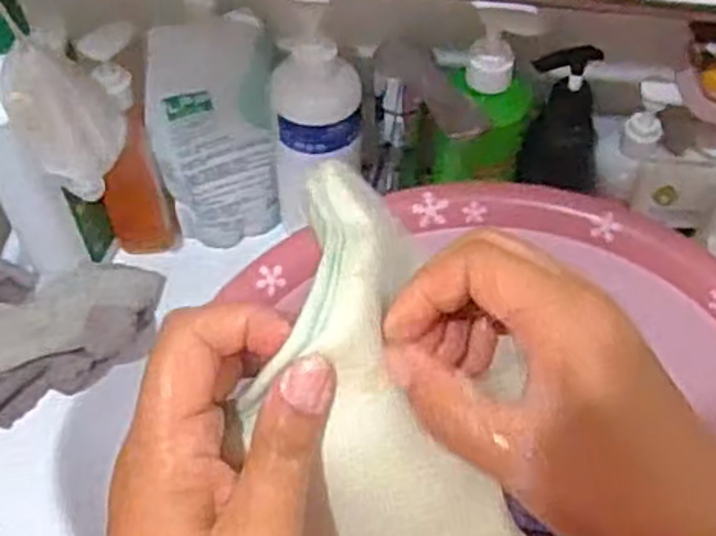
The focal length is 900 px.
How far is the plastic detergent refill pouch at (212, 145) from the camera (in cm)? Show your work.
Edge pixels: (208, 17), (221, 248)
Physical span ~ 17.5 cm
Span in the image = sqrt((221 - 208)**2 + (248 - 17)**2) = 231 px
Distance = focal length * physical span / span in the image = 900 * 17.5 / 231 = 68.2 cm
